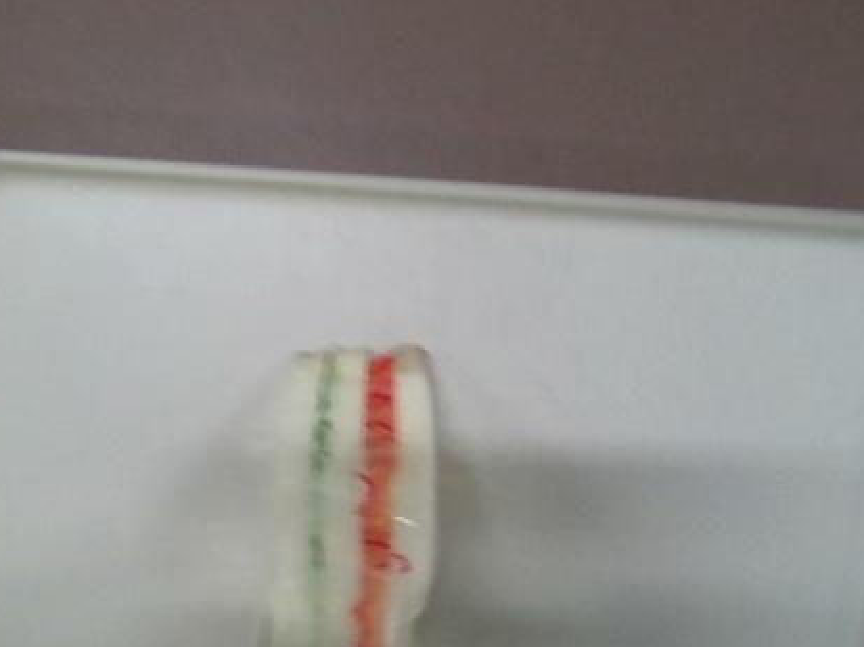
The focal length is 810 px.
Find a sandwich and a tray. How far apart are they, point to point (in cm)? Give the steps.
Sandwich: at (344, 585), depth ≈ 27.2 cm
Tray: at (710, 333), depth ≈ 29.9 cm
Offset across the image ≈ 16.0 cm
Depth offset = 29.9 - 27.2 = 2.7 cm
Total distance = sqrt(offset across the image^2 + depth offset^2) = sqrt(16.0^2 + 2.7^2) = 16.2 cm
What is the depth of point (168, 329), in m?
0.29
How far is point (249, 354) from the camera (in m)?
0.30
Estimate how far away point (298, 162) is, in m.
0.29
